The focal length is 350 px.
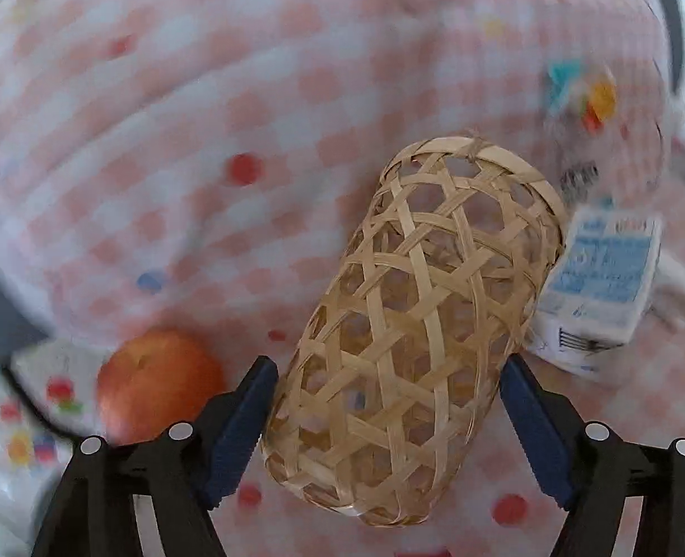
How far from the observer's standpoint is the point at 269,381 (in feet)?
0.342

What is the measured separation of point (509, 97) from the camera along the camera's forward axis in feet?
0.540

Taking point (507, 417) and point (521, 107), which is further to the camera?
point (521, 107)

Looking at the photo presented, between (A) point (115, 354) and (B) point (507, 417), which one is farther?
(A) point (115, 354)

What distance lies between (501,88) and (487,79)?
0.49 inches

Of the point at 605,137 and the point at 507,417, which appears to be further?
the point at 605,137

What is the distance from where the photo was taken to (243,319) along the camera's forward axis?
0.195 meters

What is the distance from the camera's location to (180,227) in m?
0.144

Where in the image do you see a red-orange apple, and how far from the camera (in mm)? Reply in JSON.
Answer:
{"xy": [159, 381], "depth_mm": 155}

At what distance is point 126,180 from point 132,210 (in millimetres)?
14

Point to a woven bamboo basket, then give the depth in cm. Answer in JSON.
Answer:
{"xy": [417, 309], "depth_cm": 9.4}

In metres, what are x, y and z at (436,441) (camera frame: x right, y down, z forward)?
(0.025, 0.046, 0.088)

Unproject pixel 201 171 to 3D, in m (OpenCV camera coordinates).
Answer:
(-0.060, -0.044, 0.131)

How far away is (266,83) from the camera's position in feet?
0.384

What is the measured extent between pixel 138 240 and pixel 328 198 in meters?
0.093

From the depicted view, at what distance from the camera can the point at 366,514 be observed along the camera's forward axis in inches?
3.38

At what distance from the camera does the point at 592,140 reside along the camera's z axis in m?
0.197

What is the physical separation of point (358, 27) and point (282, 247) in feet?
0.351

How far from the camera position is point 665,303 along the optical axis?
0.154 metres
